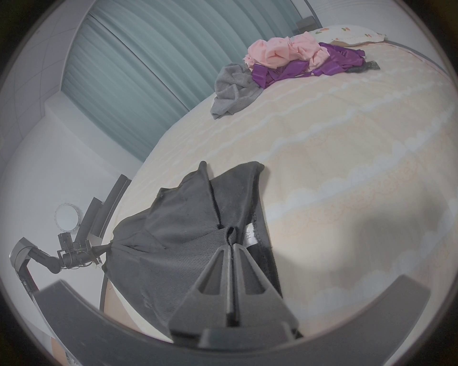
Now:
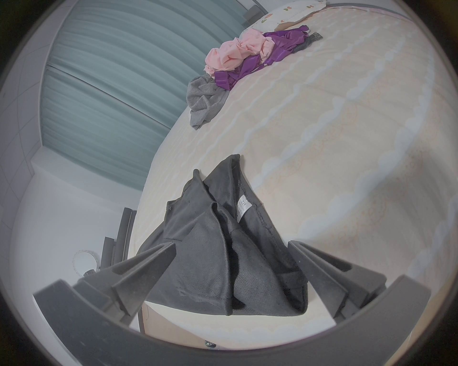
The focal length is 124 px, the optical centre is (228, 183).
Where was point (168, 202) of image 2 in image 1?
[161, 189]
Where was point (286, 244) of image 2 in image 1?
[288, 310]
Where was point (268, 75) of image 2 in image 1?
[314, 85]
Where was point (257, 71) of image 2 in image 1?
[301, 78]
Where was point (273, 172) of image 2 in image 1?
[302, 209]
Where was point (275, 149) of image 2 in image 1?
[312, 178]
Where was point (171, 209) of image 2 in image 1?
[162, 198]
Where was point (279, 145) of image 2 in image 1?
[318, 175]
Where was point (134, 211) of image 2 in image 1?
[129, 181]
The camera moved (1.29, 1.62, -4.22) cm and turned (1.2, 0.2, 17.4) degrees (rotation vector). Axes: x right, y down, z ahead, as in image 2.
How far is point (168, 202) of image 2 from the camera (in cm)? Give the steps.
In image 1: (161, 189)
Lens distortion: too large to triangulate
Estimated depth ≈ 27.3 cm
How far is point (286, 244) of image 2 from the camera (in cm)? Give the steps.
In image 1: (288, 310)
Lens distortion: too large to triangulate
Estimated depth ≈ 9.4 cm
